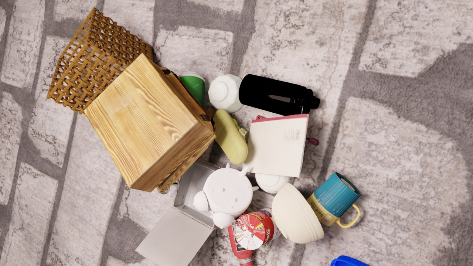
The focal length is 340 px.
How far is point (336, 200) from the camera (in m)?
0.762
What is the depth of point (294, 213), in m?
0.771
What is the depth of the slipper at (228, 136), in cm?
94.0
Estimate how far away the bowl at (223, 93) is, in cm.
98.1
